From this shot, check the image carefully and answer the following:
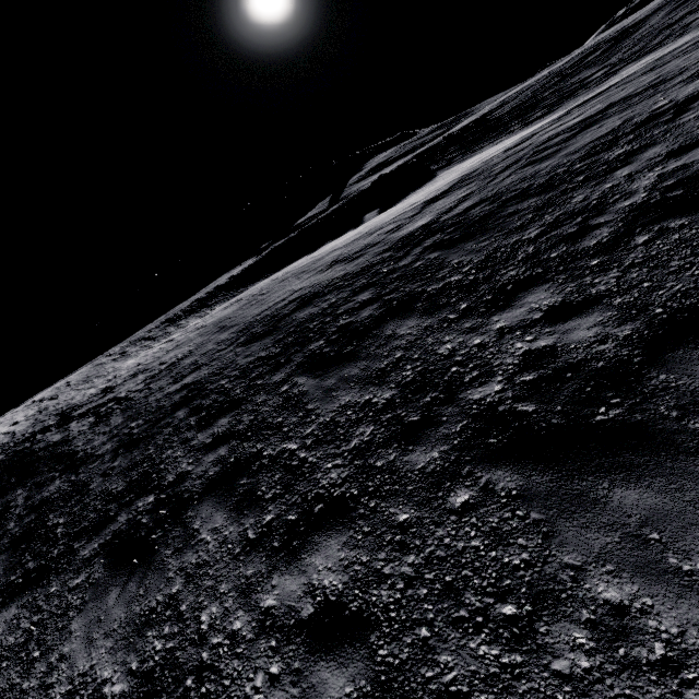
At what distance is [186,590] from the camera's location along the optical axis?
3977 millimetres

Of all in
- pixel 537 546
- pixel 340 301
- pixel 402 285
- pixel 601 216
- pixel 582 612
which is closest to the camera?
pixel 582 612

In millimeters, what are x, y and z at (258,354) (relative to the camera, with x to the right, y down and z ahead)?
(-2287, 123, 8766)

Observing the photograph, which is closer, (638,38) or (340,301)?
(340,301)

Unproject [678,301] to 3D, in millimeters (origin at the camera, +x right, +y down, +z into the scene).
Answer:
(3276, -473, 3477)

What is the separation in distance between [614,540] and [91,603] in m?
6.07

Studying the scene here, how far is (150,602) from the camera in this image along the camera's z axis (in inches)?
162

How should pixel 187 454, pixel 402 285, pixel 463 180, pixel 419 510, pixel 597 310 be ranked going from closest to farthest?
pixel 419 510, pixel 597 310, pixel 187 454, pixel 402 285, pixel 463 180

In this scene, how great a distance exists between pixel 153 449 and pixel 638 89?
619 inches

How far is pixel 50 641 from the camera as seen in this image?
4477 mm

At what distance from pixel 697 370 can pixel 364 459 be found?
317 cm

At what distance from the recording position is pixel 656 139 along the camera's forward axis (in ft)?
21.2

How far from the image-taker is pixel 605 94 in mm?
11977

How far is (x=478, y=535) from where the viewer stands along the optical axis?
111 inches

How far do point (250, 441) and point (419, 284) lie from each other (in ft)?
14.3

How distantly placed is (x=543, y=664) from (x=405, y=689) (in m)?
0.90

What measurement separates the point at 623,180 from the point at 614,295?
11.0 ft

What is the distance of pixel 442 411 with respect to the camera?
4035 mm

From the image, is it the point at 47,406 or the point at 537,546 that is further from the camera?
the point at 47,406

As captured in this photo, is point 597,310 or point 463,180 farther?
point 463,180

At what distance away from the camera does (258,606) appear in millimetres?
3352

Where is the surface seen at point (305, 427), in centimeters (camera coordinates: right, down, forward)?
(-67, 117, 526)

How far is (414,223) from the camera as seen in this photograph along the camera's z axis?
11.0 m
